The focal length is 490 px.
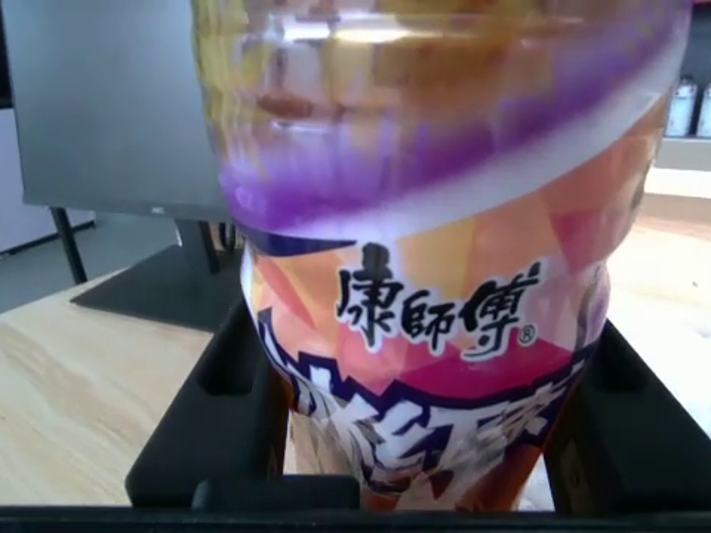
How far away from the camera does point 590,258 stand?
66mm

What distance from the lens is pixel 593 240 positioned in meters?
0.06

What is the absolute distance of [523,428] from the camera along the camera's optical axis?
80 mm

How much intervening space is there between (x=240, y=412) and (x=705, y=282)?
1.634 feet

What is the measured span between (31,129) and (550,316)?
0.71 meters

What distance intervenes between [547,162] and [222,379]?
0.06 meters

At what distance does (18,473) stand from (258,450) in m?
0.39

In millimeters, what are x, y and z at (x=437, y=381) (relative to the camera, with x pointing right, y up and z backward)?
(12, -16, -69)

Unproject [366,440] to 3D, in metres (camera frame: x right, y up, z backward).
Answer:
(0.002, -0.028, -0.078)

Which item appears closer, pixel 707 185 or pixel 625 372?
pixel 625 372

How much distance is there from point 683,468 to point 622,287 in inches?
18.55

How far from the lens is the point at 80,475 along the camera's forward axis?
1.168ft

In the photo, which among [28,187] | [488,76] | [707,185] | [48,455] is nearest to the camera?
[488,76]

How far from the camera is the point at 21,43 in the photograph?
57.7cm

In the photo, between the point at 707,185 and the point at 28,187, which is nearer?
the point at 707,185

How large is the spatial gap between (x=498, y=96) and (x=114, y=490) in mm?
382

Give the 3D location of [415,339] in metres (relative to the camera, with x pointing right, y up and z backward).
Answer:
(0.008, -0.010, -0.066)

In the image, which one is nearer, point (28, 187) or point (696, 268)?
point (696, 268)

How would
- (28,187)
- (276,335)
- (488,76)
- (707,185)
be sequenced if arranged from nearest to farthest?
(488,76) → (276,335) → (707,185) → (28,187)

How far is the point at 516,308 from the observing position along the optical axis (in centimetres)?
6.5

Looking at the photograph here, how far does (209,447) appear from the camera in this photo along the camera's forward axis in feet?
0.23

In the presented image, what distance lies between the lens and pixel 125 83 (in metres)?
0.54

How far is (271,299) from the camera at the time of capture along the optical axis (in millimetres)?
74
